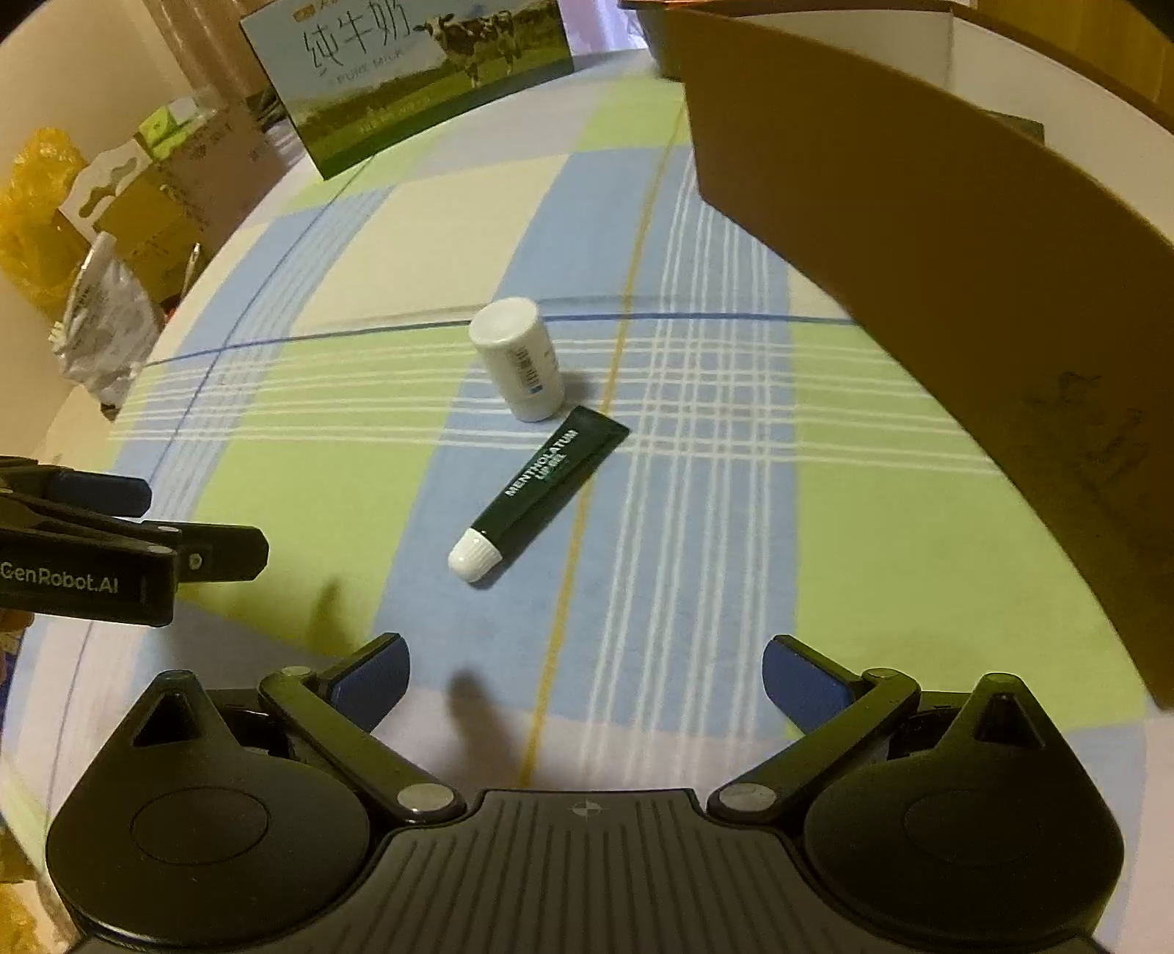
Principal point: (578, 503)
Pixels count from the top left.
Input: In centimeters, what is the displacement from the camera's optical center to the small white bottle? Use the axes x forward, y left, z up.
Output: (19.2, 2.4, 5.5)
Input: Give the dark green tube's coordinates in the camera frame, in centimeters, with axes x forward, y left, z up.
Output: (19.5, 1.5, 0.8)
